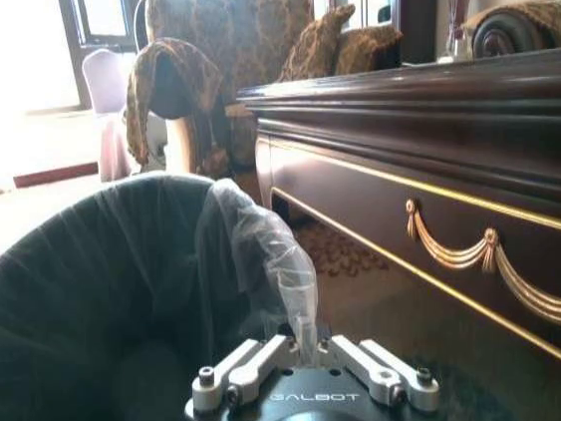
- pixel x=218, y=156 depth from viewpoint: 1.25 m
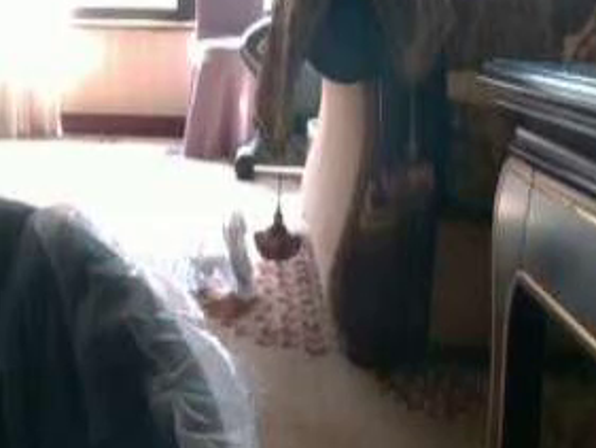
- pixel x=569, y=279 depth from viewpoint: 0.83 m
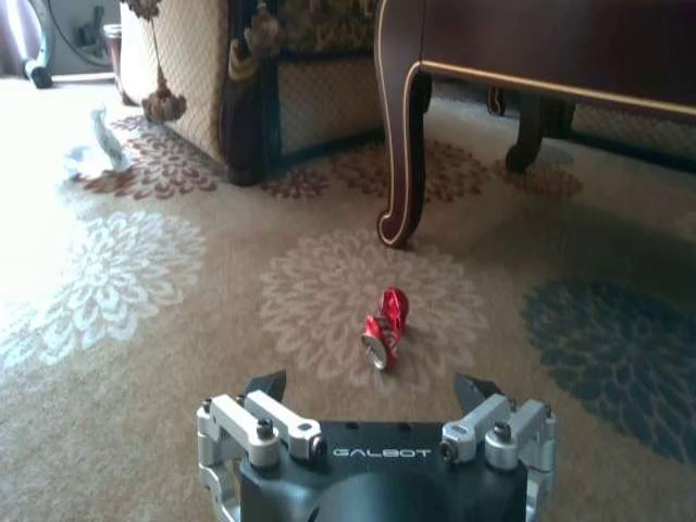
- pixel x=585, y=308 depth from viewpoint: 0.69 m
